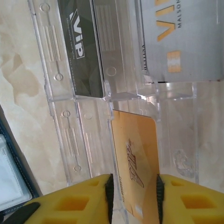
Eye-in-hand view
Query: Distance the end effector must still advance to come level with the orange card near x=134, y=149?
Result: 2.9 cm
